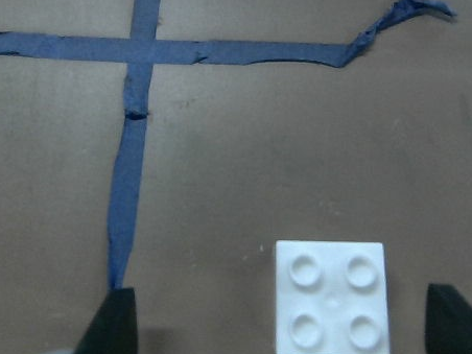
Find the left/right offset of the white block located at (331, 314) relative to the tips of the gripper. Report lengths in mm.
Right: 14 mm
